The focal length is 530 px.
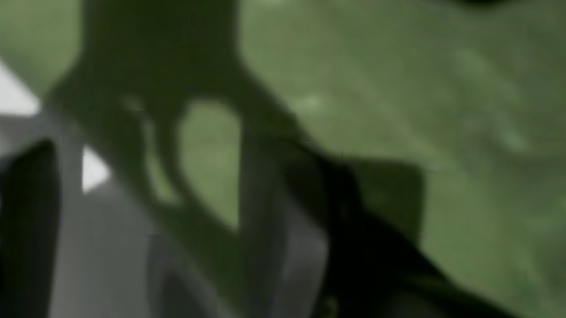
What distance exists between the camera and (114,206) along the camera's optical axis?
0.512 ft

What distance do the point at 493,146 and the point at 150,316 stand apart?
0.350ft

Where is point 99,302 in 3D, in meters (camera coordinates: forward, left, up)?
(0.160, 0.059, -0.047)

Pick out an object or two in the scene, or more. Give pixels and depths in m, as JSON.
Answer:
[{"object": "cloth", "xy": [505, 104], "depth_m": 0.147}]

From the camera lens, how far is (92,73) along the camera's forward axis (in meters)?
0.150

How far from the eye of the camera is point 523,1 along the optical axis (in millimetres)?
143

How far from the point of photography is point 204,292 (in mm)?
156

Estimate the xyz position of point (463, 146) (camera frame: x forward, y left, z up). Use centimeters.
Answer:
(14.8, -4.4, 0.2)

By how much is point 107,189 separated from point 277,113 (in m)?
0.056

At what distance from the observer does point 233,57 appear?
5.85 inches

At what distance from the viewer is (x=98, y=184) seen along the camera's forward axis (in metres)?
0.155

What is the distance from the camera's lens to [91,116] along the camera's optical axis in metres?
0.151

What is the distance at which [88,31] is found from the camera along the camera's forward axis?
0.148 meters

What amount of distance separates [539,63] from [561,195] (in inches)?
1.29
